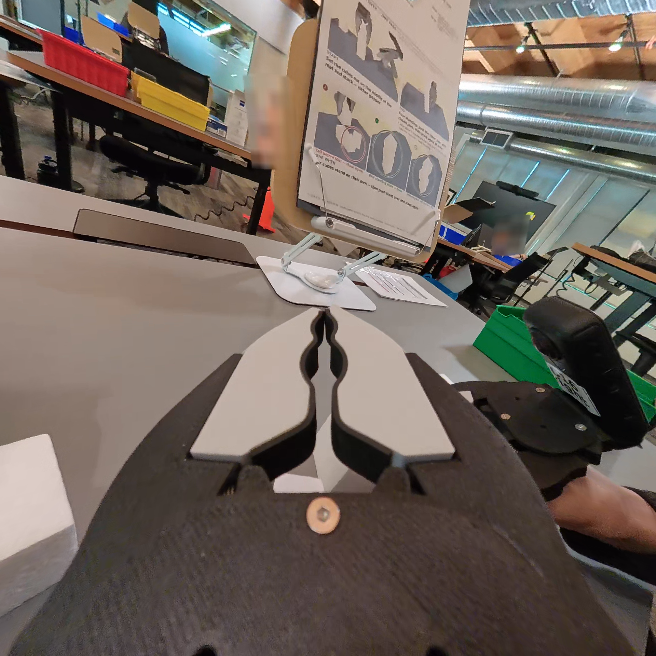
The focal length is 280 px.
1. Please give distance of point (473, 94) from the propped instruction sheet located at (383, 117).
6512 mm
2. Please give distance of point (381, 46) from point (294, 182).
233 mm
3. Please give distance of point (32, 216) from point (502, 61).
6718 mm
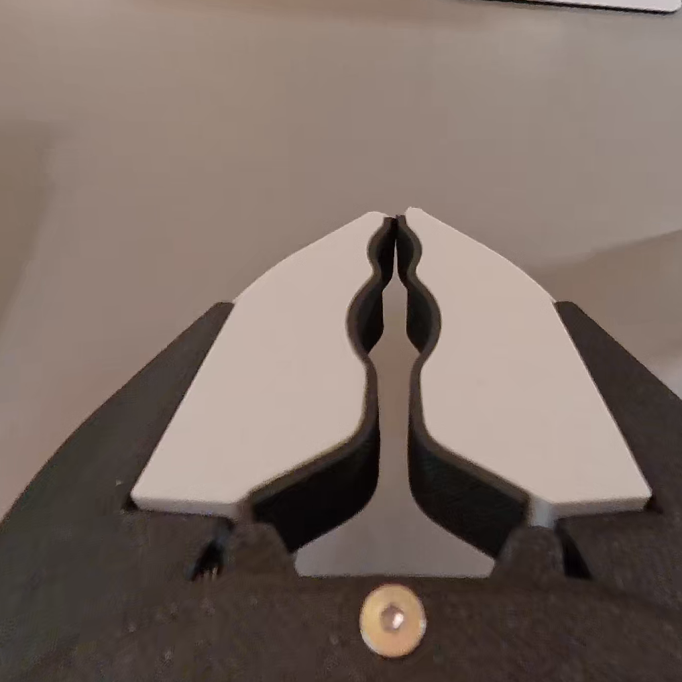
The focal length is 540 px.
4. Please give distance of point (143, 157) from the grey tabletop located at (246, 62).
90 mm
5. Please give distance of point (592, 237) from point (283, 334).
206 mm
6. Please give distance of point (121, 204) from point (204, 430).
179 mm
